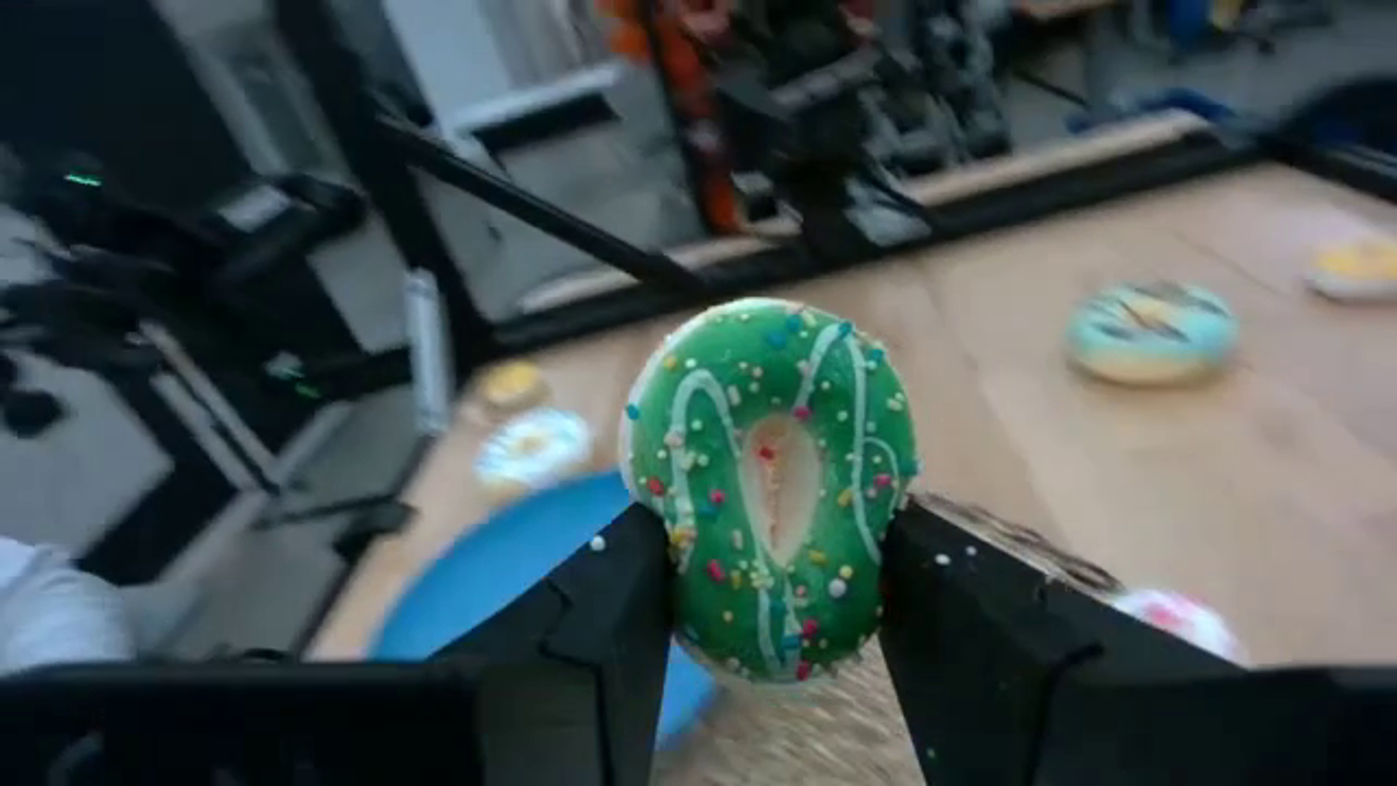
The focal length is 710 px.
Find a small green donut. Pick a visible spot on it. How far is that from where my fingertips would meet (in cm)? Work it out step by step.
Where the fingertips would meet: pixel (773, 521), depth ≈ 10.9 cm
Small green donut: pixel (769, 444), depth ≈ 9.2 cm
Forward = object depth - fingertip depth = 9.2 - 10.9 = -1.7 cm
Right of the fingertips ≈ -0.2 cm
Down from the fingertips ≈ -1.3 cm
Total distance = sqrt(forward^2 + right^2 + down^2) = sqrt((-1.7)^2 + (-0.2)^2 + (-1.3)^2) = 2.1 cm
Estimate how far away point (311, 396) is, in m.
0.750
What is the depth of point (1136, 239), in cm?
53.7
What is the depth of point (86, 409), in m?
2.004
